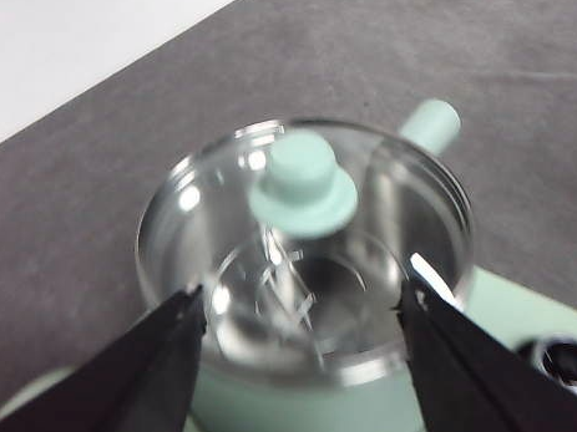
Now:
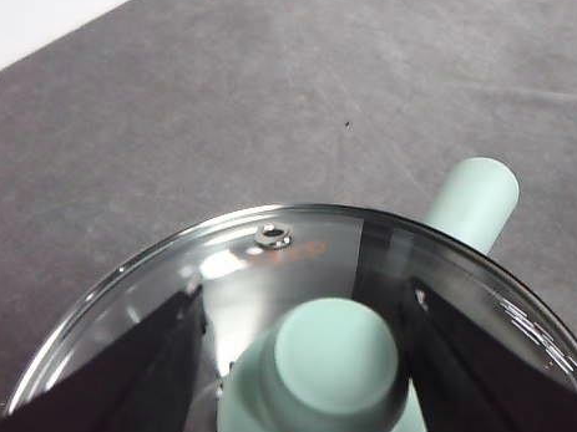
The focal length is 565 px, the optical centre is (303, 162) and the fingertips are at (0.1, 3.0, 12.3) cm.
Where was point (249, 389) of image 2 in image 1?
[264, 183]
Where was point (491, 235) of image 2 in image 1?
[436, 148]
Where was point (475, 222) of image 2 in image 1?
[425, 139]
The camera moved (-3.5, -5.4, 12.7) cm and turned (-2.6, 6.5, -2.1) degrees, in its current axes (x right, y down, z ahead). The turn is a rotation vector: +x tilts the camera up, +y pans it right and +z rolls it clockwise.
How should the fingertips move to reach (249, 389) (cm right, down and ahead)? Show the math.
Match in image 1: (264, 183)
Lens distortion: small
With the camera's turn undone = (264, 183) rotated by (2.6, -6.5, 2.1) degrees = (199, 155)
Shift in y = 155 - 389 = -234 px
Pixels from centre = 155 - 162 = -7 px
Depth = (focal length * move down - pixels from centre * move ahead) / shift = (565 * (-5.4) - (-7) * 12.7) / (-234) = (-3051 - (-88.9)) / (-234) = -2962.1 / (-234) = 12.7 cm
Right of the camera = (x - centre x) * depth / focal length = (249 - 303) * 12.7 / 565 = -1.2 cm
Down from the camera = (y - centre y) * depth / focal length = (389 - 162) * 12.7 / 565 = 5.1 cm
From the fingertips = (right, down, depth) - fingertips = (-1.2, 5.1, 12.7) - (0.1, 3.0, 12.3) = (-1.3, 2.1, 0.4) cm
Is that point where the fingertips would close? no
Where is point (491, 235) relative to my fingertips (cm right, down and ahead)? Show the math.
Match in image 1: (436, 148)
Lens distortion: small
With the camera's turn undone = (436, 148) rotated by (2.6, -6.5, 2.1) degrees = (371, 126)
Shift in x = 371 - 491 = -120 px
Pixels from centre = 371 - 303 = 68 px
Depth = (focal length * move right - pixels from centre * move ahead) / shift = (565 * (-3.5) - 68 * 12.7) / (-120) = (-1977.5 - 863.6) / (-120) = -2841.1 / (-120) = 23.7 cm
Right of the camera = (x - centre x) * depth / focal length = (491 - 303) * 23.7 / 565 = 7.9 cm
Down from the camera = (y - centre y) * depth / focal length = (235 - 162) * 23.7 / 565 = 3.1 cm
From the fingertips = (right, down, depth) - fingertips = (7.9, 3.1, 23.7) - (0.1, 3.0, 12.3) = (7.8, 0.1, 11.4) cm
Is that point where the fingertips would close? no
